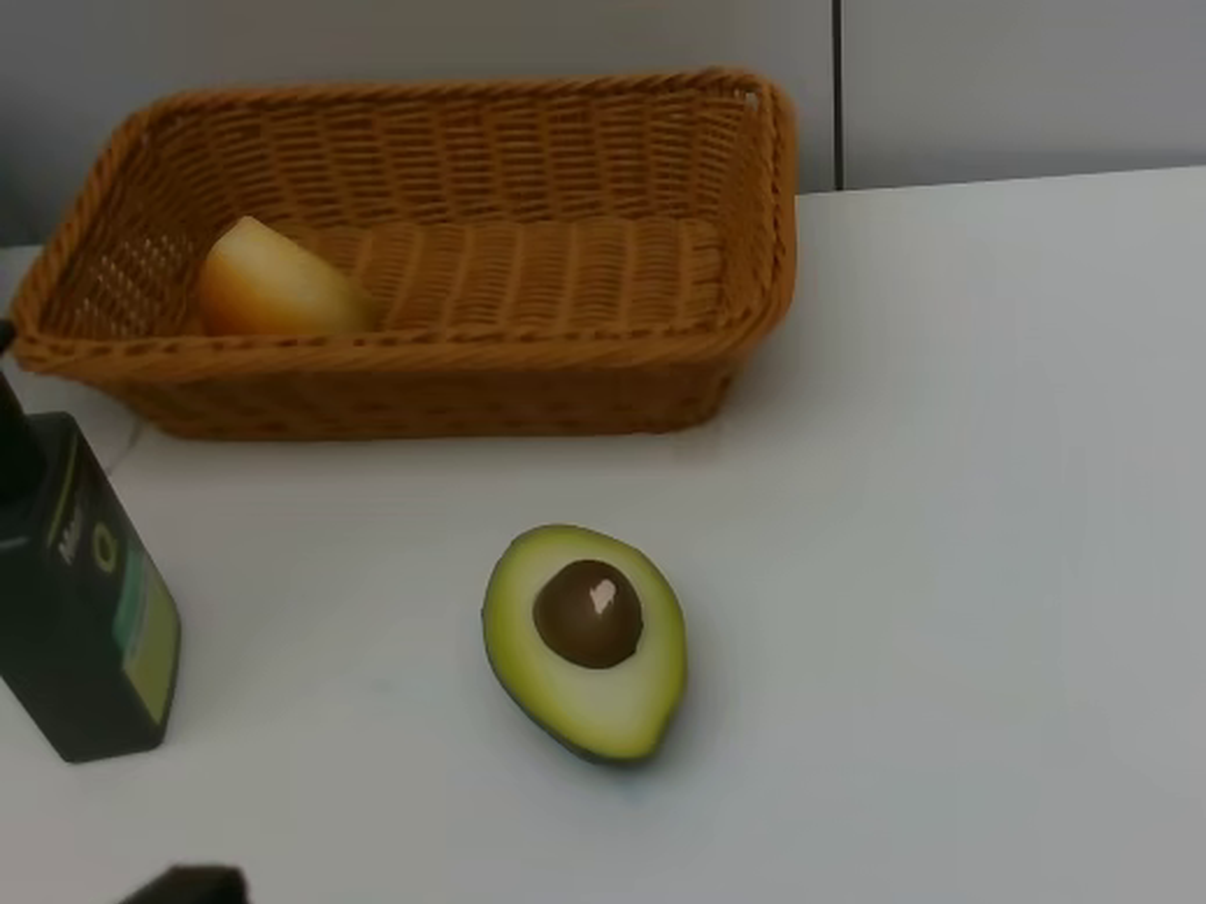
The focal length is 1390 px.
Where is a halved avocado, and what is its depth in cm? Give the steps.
Position in the image: (589, 640)
Edges: (485, 591), (685, 691)
Apparent size = √((685 - 485)² + (691 - 591)²) = 224 px
Real size ≈ 7.3 cm
Depth = focal length · real size / apparent size = 1390 · 7.3 / 224 = 45.3 cm
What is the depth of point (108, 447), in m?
0.587
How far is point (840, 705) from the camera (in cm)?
46.8
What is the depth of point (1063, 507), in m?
0.524
